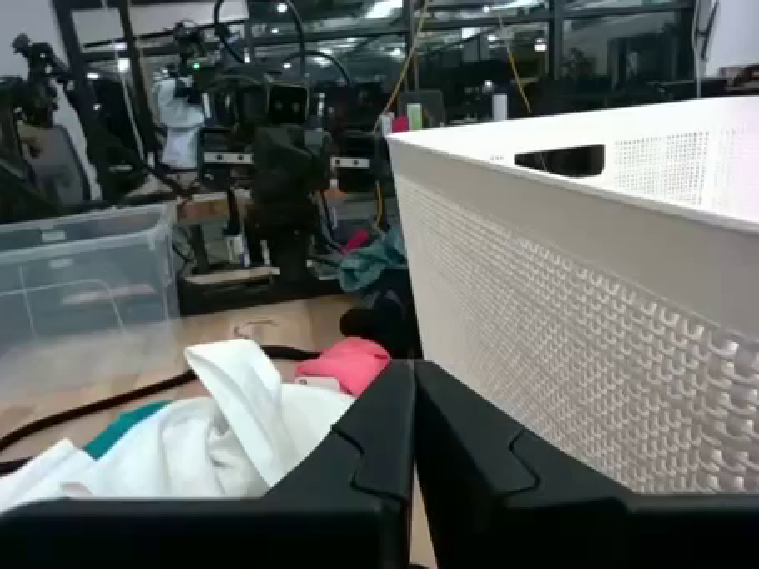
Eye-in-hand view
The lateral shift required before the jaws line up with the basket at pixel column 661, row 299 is 5.4 centimeters to the right.
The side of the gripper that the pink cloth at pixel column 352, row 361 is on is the left.
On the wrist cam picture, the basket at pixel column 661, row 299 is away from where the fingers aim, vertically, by 1.2 centimeters up.
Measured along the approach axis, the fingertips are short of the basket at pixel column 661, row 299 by 1.7 centimeters.
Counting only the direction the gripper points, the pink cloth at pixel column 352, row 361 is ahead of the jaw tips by 32.2 centimeters.
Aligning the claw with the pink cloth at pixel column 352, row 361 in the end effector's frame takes 2.8 centimeters to the left and 16.2 centimeters down.
